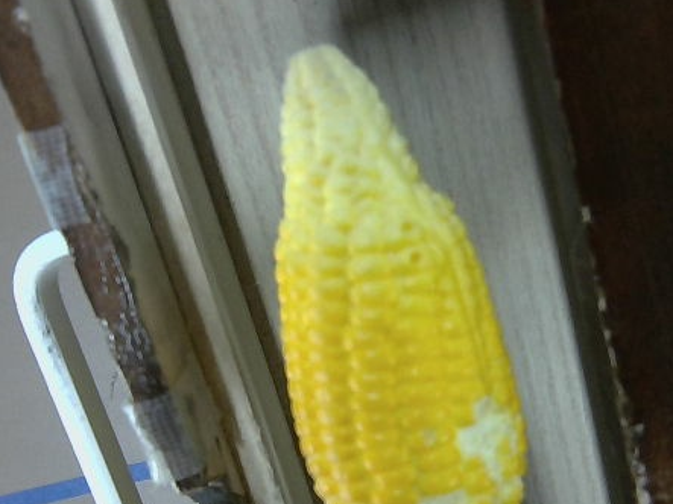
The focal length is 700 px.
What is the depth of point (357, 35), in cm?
19.4
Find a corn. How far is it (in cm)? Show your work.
Pixel: (401, 387)
Opposite edges: (288, 380), (498, 329)
Size in pixels = sqrt((498 - 288)^2 + (380 - 329)^2) = 216 px
Real size ≈ 4.0 cm
Distance from the camera = focal length * real size / size in pixels = 700 * 4.0 / 216 = 13.0 cm
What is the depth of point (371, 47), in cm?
19.4
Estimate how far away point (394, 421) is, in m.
0.12
